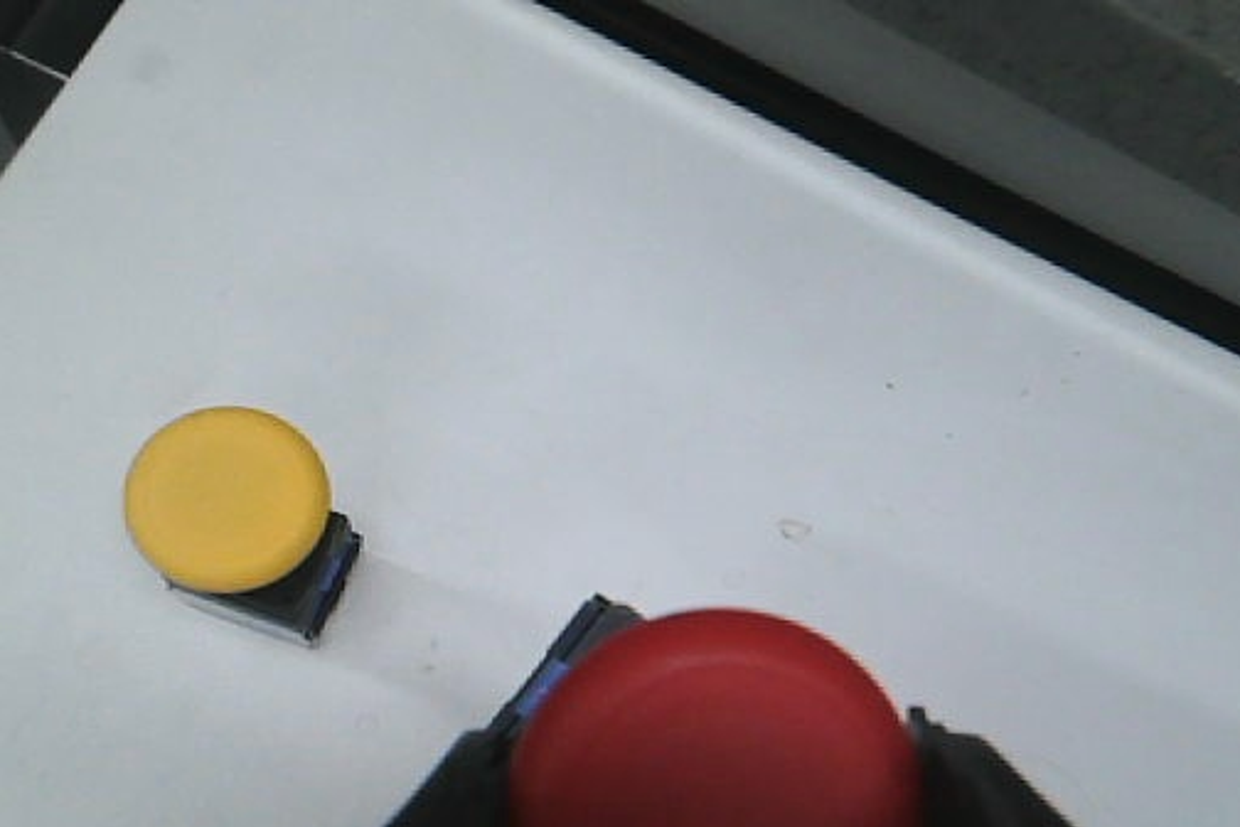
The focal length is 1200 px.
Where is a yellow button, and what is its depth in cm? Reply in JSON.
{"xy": [227, 491], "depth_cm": 23.8}
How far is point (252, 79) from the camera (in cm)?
34.2
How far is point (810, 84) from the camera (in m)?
0.366
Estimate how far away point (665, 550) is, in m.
0.331
